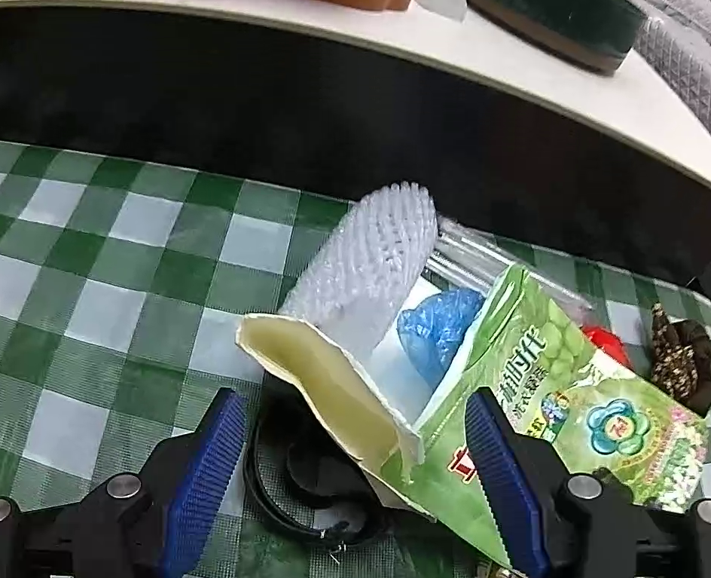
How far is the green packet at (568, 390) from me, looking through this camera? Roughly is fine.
0.17m
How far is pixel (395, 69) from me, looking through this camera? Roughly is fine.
0.20m
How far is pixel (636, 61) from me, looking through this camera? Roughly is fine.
0.37m
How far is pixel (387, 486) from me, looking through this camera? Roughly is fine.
0.14m
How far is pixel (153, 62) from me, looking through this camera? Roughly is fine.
0.20m
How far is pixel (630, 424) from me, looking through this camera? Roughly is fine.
0.15m
